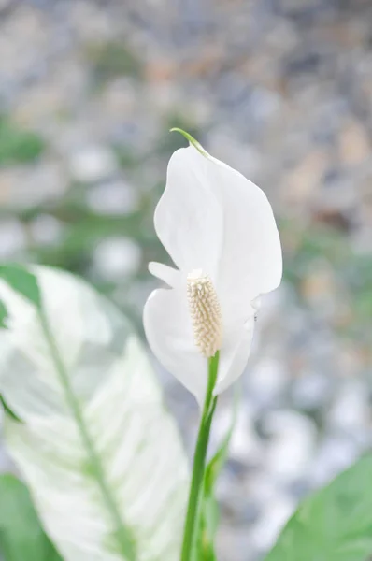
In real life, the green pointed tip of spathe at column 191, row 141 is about 1.7 cm long.
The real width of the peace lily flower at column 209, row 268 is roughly 5.4 cm.
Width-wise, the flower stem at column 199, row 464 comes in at 0.5 cm.
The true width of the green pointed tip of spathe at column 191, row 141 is 0.3 cm.
